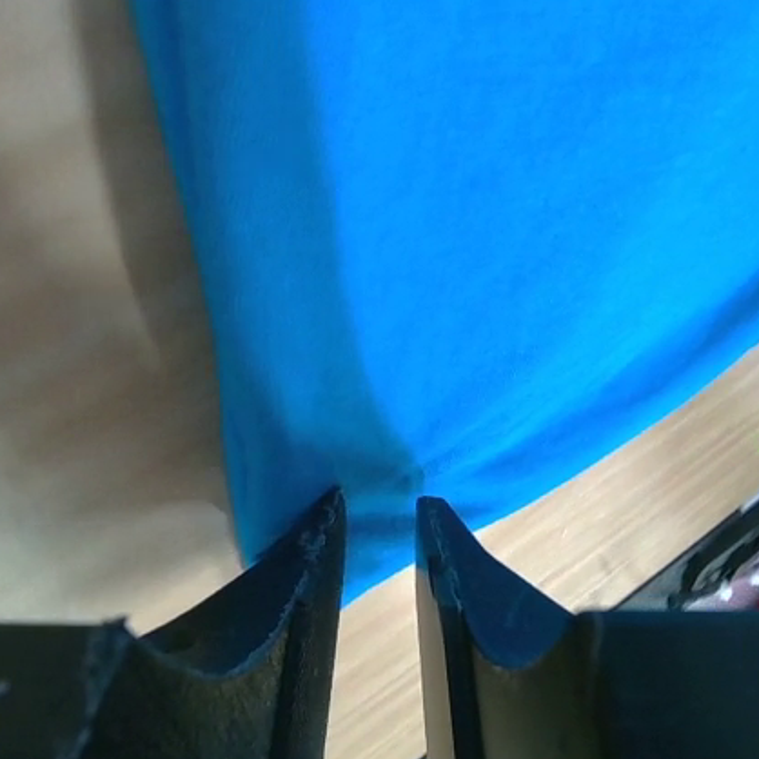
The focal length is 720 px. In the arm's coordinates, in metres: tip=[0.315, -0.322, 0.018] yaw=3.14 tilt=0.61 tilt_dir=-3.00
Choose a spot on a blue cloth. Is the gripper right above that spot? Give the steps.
Blue cloth: pixel (500, 209)
Going straight down, the gripper lands at: (377, 496)
Gap right in the image: about 0.027 m
Gap up in the image: about 0.058 m
Image right, in the arm's axes = (cos(yaw), sin(yaw)) = (cos(3.14), sin(3.14)) = (-1.000, 0.002)
Image up, in the arm's axes = (-sin(yaw), cos(yaw)) = (-0.002, -1.000)
Move = gap right * image right + gap up * image up = 0.027 * (-1.000, 0.002) + 0.058 * (-0.002, -1.000) = (-0.027, -0.058) m
Target = tip + move = (0.315, -0.322) + (-0.027, -0.058) = (0.288, -0.380) m
Distance to move = sqrt((-0.027)^2 + (-0.058)^2) = 0.064 m
Lined up (within 0.02 m)? 0.064 >= 0.02, so no
